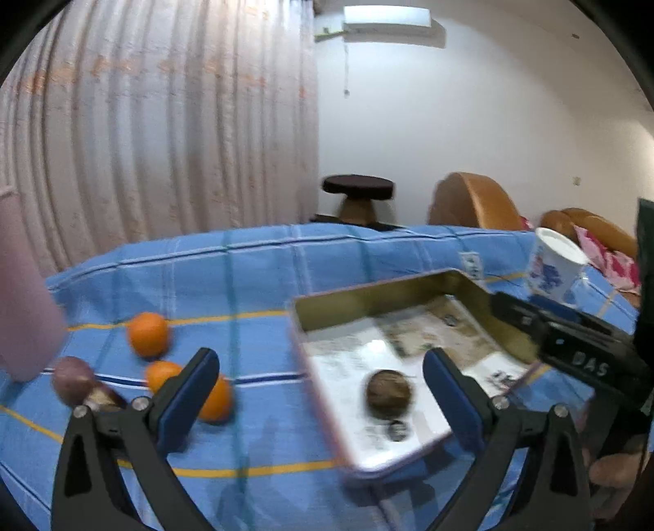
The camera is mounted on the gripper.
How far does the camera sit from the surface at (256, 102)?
1289 mm
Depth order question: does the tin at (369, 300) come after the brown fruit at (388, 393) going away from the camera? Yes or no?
yes
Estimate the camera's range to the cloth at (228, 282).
261 mm
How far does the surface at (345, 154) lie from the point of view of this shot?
2229 mm
